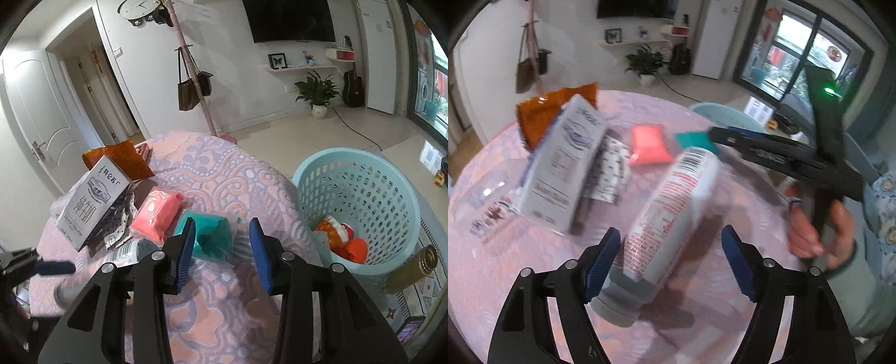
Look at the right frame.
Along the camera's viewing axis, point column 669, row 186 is 127 millimeters out.
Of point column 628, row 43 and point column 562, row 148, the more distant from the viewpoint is point column 628, row 43.
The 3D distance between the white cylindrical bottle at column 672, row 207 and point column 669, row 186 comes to 17 millimeters.
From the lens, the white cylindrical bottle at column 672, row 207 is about 118 millimeters away.
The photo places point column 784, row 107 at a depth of 1353 millimeters.
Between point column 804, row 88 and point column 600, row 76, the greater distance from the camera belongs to point column 804, row 88.
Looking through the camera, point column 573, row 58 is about 1048 millimeters away.
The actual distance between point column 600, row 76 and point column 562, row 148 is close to 1832 millimeters.
